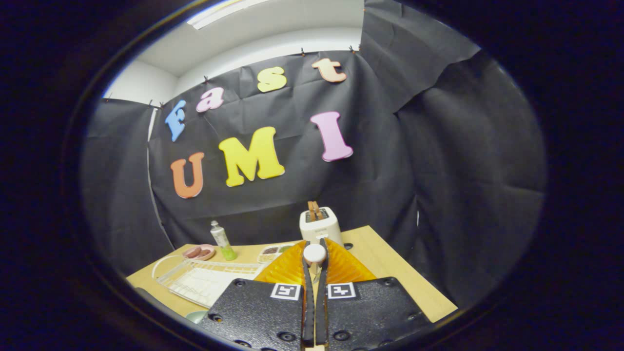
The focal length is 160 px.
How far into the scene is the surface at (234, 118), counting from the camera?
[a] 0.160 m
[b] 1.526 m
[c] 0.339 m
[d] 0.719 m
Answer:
d
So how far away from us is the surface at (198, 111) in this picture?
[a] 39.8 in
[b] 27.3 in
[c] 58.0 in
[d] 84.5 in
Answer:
b
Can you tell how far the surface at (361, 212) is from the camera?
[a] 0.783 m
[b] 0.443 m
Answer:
a
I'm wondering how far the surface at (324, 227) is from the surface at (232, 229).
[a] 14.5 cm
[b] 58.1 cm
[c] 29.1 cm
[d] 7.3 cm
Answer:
b
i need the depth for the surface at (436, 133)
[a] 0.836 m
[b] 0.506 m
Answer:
b
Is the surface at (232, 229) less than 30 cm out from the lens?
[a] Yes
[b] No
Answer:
b
